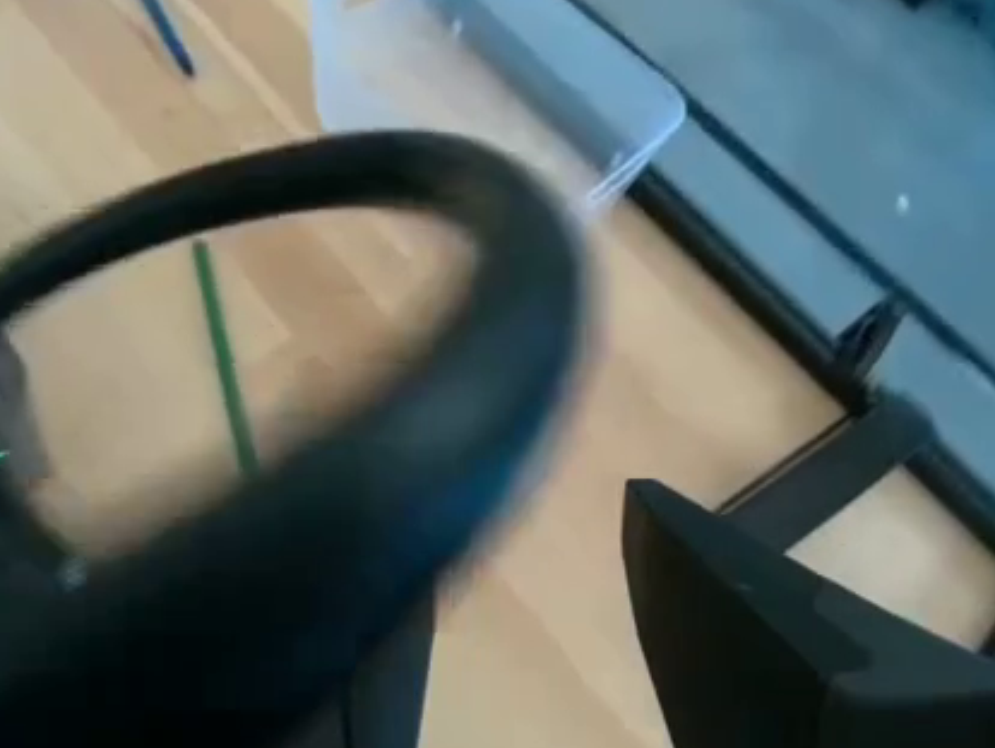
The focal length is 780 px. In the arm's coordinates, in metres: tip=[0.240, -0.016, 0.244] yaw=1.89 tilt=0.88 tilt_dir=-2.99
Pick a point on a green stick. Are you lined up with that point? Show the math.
Green stick: at (222, 361)
Spot straight below the gripper: (376, 701)
Error right in the picture ≈ -0.087 m
Error up in the picture ≈ 0.155 m
Picture right, in the arm's axes = (cos(yaw), sin(yaw)) = (cos(1.89), sin(1.89)) = (-0.314, 0.949)
Picture up, in the arm's axes = (-sin(yaw), cos(yaw)) = (-0.949, -0.314)
Move = error right × picture right + error up × picture up = -0.087 × (-0.314, 0.949) + 0.155 × (-0.949, -0.314) = (-0.120, -0.131) m
New position = tip + move = (0.240, -0.016) + (-0.120, -0.131) = (0.120, -0.147) m
Length of the move = √((-0.120)² + (-0.131)²) = 0.178 m
Lined up (within 0.02 m)? 0.178 ≥ 0.02, so no
